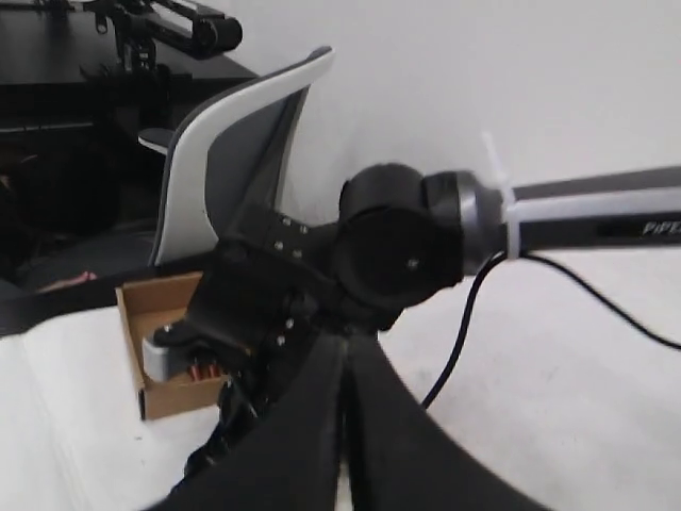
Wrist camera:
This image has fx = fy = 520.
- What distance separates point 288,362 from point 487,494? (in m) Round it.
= 0.27
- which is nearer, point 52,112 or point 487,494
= point 487,494
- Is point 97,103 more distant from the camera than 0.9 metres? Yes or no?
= yes
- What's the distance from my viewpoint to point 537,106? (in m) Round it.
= 0.86
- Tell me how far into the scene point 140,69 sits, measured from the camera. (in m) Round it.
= 1.33
